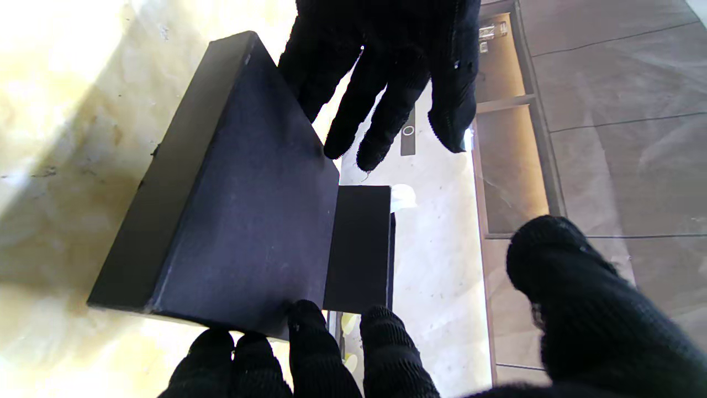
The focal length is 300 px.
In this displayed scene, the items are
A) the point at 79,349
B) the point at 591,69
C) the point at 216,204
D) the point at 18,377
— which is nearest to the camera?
the point at 216,204

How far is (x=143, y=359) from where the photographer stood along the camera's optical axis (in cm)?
19.5

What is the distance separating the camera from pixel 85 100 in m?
0.157

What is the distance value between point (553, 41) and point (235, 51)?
0.878 m

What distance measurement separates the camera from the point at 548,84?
690 millimetres

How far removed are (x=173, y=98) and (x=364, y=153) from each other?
0.142 m

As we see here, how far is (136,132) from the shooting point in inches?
7.36

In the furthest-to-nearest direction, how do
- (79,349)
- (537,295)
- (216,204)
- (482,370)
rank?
(482,370)
(79,349)
(216,204)
(537,295)

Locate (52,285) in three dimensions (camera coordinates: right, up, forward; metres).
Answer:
(-0.139, -0.042, 0.143)

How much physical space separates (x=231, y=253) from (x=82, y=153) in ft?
0.379

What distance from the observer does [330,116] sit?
2.051 feet

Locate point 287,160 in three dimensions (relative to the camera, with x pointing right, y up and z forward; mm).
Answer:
(-26, 19, 150)

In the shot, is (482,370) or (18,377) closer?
(18,377)

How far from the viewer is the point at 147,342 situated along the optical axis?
197mm

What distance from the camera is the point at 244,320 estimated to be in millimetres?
113

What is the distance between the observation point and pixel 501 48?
2.538 ft

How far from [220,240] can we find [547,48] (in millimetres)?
910

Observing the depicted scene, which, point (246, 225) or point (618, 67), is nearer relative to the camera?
point (246, 225)

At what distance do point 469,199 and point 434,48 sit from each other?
1.927 feet

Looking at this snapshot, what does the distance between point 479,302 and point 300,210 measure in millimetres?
566

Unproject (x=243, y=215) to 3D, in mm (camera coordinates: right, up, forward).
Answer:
(-37, -7, 115)

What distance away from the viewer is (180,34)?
0.221 metres

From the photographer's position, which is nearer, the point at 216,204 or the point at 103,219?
the point at 216,204
